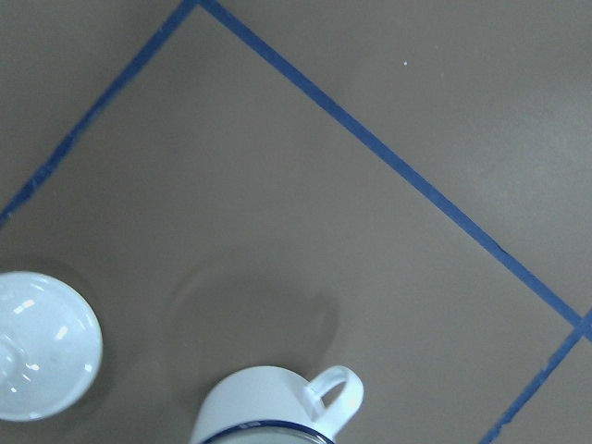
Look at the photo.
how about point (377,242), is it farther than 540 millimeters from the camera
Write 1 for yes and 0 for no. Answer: 0
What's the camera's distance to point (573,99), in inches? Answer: About 13.2 inches.
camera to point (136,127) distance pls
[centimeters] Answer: Its depth is about 31.3 centimeters.
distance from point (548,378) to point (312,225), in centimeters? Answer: My estimate is 22.9 centimeters.
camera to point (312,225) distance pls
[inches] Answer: Roughly 12.8 inches.
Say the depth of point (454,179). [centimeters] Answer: 33.1 centimeters, roughly.
